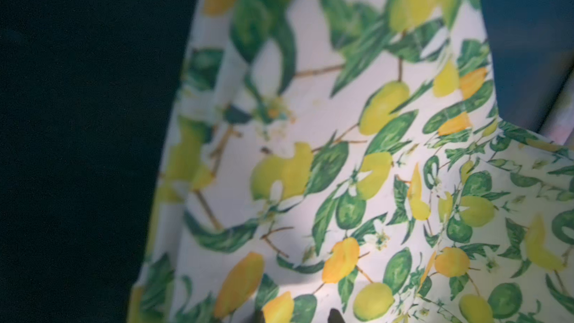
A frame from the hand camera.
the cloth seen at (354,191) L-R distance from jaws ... right: 0.9 in
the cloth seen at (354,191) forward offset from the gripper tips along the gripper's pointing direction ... 0.7 in
